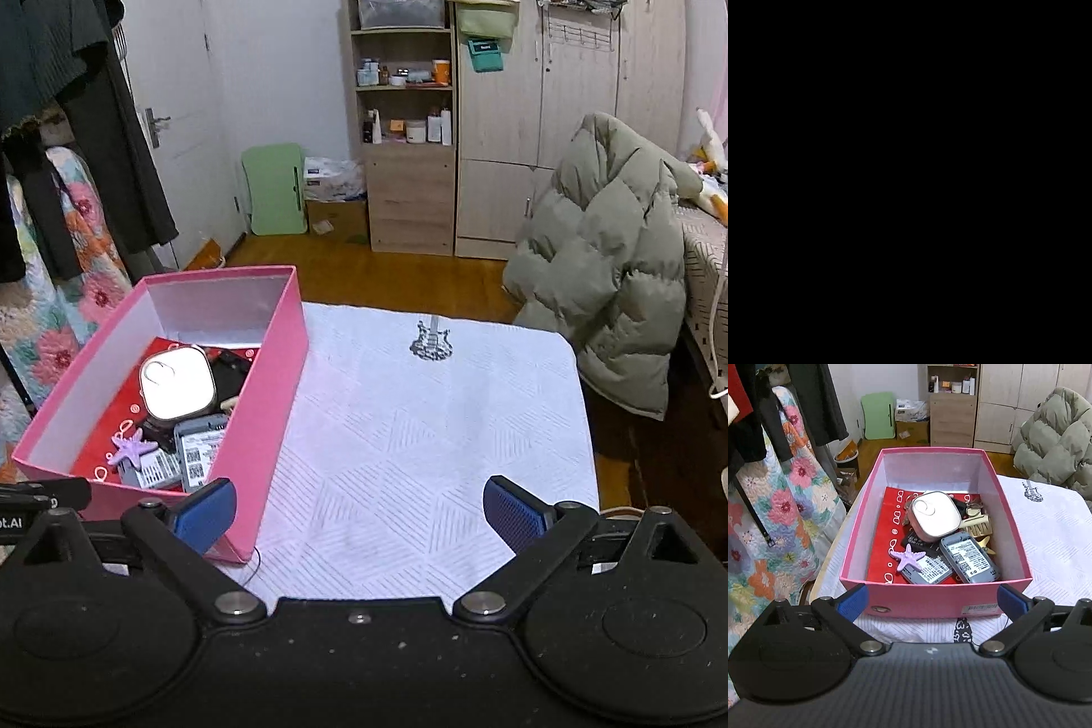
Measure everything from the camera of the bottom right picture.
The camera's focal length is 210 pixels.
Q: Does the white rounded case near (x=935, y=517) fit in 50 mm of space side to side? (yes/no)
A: No
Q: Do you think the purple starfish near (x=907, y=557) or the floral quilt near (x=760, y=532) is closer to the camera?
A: The purple starfish
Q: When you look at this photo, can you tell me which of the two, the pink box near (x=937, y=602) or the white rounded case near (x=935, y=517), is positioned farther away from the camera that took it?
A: The white rounded case
